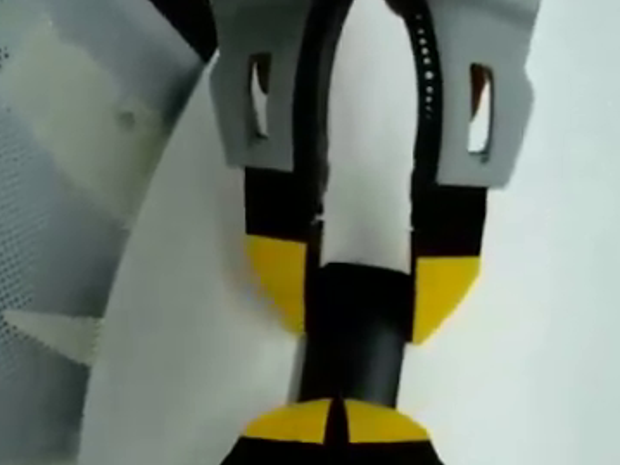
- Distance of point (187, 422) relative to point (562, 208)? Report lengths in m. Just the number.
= 0.209
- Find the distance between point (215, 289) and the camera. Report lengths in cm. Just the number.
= 15.7
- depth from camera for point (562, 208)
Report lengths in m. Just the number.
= 0.158
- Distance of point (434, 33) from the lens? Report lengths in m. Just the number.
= 0.079
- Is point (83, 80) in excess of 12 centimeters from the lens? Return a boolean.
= true
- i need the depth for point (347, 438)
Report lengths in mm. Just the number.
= 86
